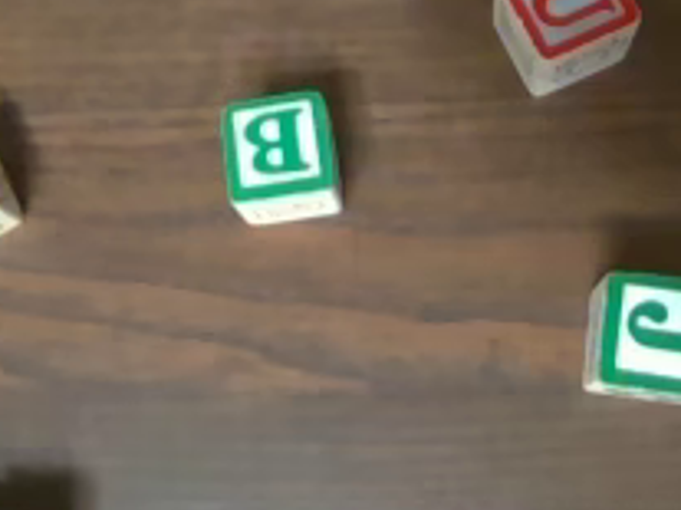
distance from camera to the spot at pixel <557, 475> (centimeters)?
31.3 centimetres

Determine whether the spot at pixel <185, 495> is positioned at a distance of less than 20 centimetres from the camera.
No

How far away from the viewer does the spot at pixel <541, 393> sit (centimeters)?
31.7 centimetres

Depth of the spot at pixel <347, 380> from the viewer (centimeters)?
32.2 centimetres

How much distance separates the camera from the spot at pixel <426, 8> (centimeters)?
34.2 centimetres

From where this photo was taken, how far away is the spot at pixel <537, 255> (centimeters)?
32.5 centimetres

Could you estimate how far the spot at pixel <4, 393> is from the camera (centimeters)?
33.0 centimetres

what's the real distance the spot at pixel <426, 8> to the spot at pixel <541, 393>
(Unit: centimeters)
12.4 centimetres

